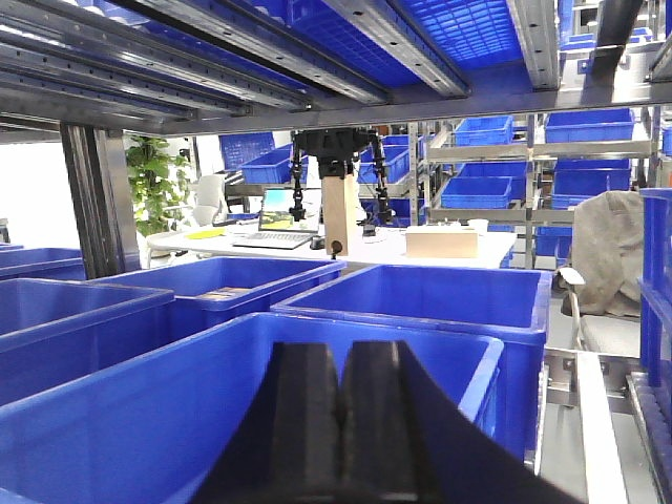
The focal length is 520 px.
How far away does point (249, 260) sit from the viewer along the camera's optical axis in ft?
3.878

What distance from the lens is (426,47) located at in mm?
658

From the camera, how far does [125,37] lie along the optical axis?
593 millimetres

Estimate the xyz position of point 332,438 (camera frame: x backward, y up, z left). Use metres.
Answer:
(-0.087, -0.034, 0.000)

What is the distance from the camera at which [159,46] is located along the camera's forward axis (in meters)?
0.637

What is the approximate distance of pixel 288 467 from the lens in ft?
0.257

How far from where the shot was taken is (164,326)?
75.9 cm

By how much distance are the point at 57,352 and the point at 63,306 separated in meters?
0.246

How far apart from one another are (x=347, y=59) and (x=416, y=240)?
100.2cm

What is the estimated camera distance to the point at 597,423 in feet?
2.251

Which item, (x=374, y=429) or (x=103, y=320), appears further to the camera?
(x=103, y=320)

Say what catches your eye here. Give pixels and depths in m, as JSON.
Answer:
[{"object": "side rail", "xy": [599, 421], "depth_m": 0.693}]

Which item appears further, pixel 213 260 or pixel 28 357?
pixel 213 260

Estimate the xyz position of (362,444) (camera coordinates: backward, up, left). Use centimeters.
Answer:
(-8.6, -3.5, -0.5)

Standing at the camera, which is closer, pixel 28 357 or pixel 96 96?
pixel 28 357

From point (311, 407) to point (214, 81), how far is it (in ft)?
2.392

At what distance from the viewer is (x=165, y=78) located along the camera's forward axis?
832mm

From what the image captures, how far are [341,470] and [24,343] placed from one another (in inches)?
23.01
